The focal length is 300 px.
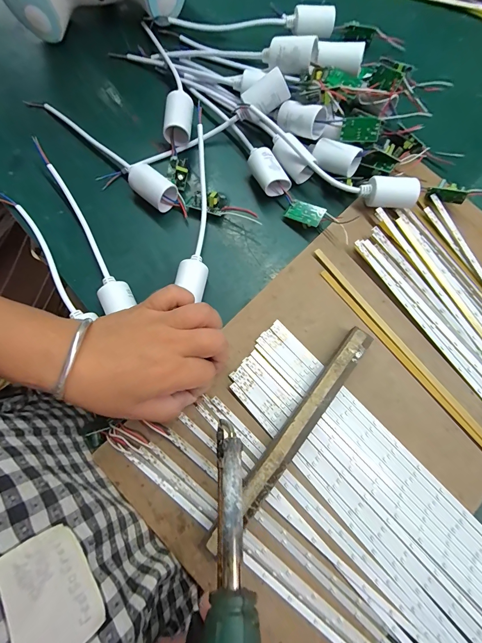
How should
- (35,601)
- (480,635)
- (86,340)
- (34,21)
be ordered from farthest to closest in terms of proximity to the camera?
(34,21)
(480,635)
(86,340)
(35,601)

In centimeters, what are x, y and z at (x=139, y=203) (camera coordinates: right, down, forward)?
(-10.6, -12.4, 31.9)

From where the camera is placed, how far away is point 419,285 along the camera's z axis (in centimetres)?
29.1

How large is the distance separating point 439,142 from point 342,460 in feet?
1.132

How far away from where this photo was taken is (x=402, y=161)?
0.312 m

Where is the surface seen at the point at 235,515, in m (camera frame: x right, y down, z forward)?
(-0.004, 0.123, 0.193)

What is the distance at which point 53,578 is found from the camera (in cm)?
15.8

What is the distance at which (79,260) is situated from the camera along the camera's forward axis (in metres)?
0.295

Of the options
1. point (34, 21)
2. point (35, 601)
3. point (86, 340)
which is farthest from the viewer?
point (34, 21)

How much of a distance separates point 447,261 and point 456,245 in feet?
0.068

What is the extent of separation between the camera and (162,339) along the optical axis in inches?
8.69

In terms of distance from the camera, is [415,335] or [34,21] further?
[34,21]

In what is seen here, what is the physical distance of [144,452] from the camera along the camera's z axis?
258 mm

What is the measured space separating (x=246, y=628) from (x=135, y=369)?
0.156 metres

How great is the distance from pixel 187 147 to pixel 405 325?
0.946 ft

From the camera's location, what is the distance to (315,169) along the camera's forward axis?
300 millimetres

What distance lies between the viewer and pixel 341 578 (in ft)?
0.797

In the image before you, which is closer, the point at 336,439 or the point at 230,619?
the point at 230,619

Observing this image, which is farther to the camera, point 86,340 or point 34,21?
point 34,21

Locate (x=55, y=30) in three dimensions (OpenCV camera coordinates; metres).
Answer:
(-0.210, -0.328, 0.342)

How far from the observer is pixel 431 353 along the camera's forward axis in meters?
0.283

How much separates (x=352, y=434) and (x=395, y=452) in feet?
0.132

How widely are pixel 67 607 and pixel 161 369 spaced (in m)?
0.131
